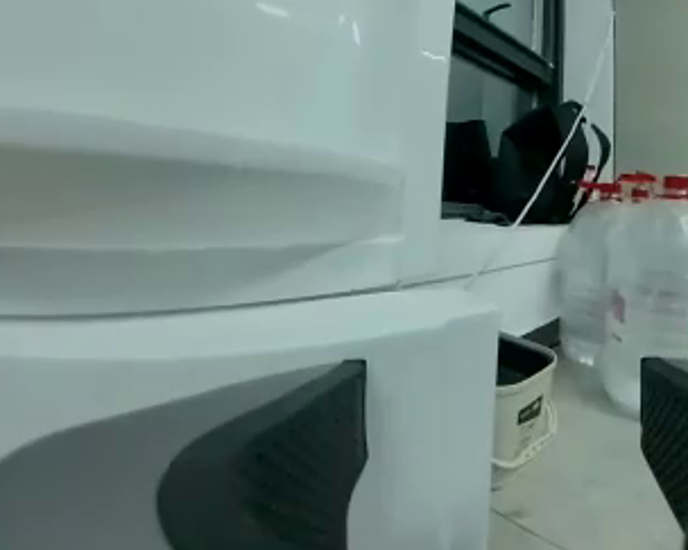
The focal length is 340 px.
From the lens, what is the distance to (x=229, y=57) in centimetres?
13.7

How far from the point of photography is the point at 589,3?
883mm

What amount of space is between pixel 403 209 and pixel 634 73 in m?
1.392

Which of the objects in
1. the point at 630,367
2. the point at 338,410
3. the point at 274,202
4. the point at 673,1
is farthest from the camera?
the point at 673,1

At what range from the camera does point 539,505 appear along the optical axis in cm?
41.4

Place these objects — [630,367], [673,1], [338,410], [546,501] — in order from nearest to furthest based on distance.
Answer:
[338,410]
[546,501]
[630,367]
[673,1]

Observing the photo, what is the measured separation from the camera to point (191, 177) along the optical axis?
106 millimetres

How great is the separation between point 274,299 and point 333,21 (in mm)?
132

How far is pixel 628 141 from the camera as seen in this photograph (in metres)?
0.881

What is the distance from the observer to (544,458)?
501 millimetres

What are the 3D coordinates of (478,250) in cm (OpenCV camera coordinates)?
(26.9, -4.6, 66.7)

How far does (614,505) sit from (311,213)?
57.8cm

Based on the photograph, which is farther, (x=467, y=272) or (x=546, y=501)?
(x=467, y=272)

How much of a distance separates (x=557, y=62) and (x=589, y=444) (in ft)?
4.713

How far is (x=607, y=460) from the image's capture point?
44.6 centimetres

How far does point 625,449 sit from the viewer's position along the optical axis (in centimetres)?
45.1

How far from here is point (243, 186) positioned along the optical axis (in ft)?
0.377

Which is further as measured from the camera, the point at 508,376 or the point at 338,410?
the point at 508,376

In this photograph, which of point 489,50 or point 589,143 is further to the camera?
point 489,50

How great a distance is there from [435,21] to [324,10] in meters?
0.058

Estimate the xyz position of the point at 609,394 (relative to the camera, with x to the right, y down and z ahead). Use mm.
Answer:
(532, 295, 582)

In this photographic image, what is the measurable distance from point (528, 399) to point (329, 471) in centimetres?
44.5

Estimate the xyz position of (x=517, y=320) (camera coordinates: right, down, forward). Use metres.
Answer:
(0.412, 0.128, 0.780)
